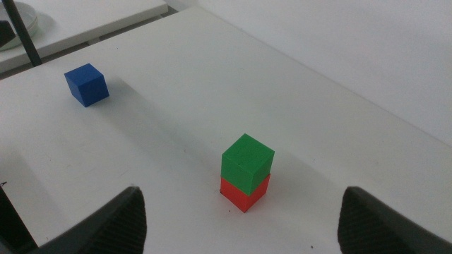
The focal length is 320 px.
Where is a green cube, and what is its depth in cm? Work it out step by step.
Position in the image: (247, 158)
Opposite edges: (232, 183), (260, 143)
Apparent size = √((260 - 232)² + (183 - 143)²) = 49 px
True size ≈ 6.7 cm
Distance = focal length · true size / apparent size = 320 · 6.7 / 49 = 43.8 cm
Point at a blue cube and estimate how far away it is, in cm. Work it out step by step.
Position in the image: (85, 80)
Opposite edges: (80, 67), (95, 101)
Apparent size = √((95 - 80)² + (101 - 67)²) = 37 px
True size ≈ 6.9 cm
Distance = focal length · true size / apparent size = 320 · 6.9 / 37 = 59.7 cm
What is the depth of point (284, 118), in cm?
61.0
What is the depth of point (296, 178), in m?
0.514
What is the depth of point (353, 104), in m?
0.649
